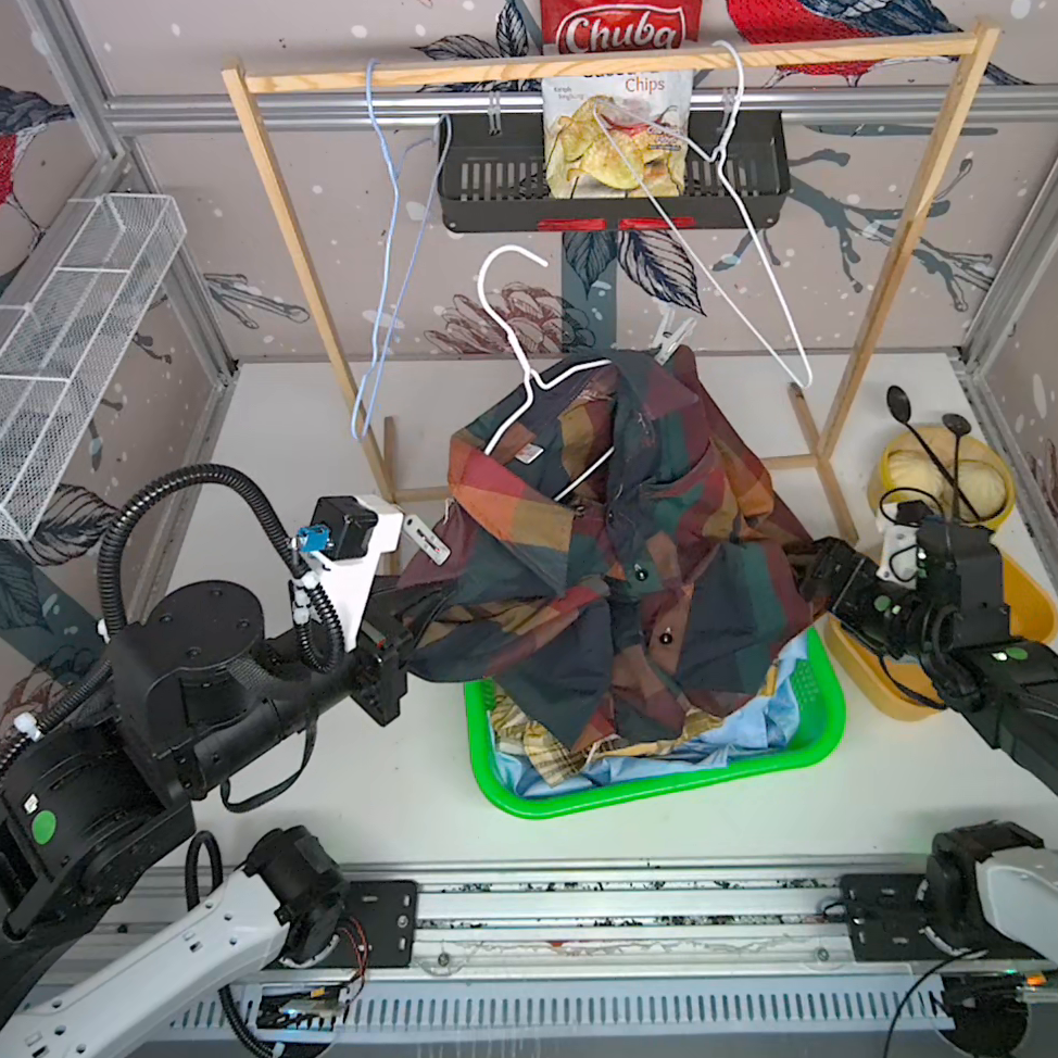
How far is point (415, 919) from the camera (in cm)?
74.9
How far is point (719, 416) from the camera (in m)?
0.820
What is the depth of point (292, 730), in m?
0.477
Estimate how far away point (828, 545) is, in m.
0.778
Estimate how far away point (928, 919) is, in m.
0.731
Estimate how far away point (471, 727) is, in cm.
78.0
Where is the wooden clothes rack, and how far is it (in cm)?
(370, 441), 96.3 cm
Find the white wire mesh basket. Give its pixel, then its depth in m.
(17, 403), 0.764 m
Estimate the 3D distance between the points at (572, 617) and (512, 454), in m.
0.163
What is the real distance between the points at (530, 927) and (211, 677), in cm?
53.4
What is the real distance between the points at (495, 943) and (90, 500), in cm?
67.5
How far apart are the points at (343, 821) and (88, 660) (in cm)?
37.8
